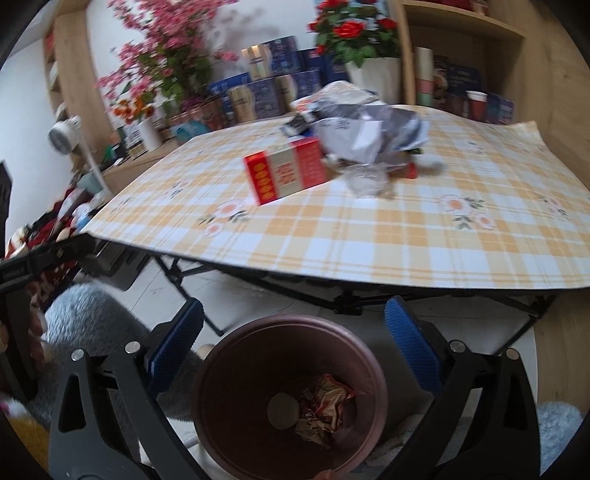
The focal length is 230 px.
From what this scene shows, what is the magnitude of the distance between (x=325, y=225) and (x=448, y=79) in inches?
33.15

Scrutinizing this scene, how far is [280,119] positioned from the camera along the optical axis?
61.0 cm

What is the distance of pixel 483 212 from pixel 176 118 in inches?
39.78

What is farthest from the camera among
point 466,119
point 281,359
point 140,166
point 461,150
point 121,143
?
point 121,143

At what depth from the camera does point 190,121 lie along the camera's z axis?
753 mm

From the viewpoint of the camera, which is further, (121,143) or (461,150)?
(121,143)

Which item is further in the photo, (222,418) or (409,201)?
(222,418)

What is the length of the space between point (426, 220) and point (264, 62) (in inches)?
34.14

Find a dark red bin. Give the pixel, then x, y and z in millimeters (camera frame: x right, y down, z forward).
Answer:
(236, 345), at (-90, 164, 308)

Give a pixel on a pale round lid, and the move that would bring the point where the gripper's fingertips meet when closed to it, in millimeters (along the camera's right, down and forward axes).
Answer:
(283,410), offset (-27, 327, 245)

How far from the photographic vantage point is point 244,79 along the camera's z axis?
32.69 inches

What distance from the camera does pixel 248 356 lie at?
332 millimetres

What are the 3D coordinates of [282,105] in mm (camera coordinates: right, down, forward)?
(-52, -527, 802)

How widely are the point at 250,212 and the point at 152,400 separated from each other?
227 mm

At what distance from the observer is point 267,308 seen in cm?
72.5

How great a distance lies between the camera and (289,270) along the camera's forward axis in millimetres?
182

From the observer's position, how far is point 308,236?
0.680 feet

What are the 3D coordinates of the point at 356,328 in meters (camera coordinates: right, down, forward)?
(0.179, 0.268, 0.614)

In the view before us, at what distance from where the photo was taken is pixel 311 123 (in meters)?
0.24
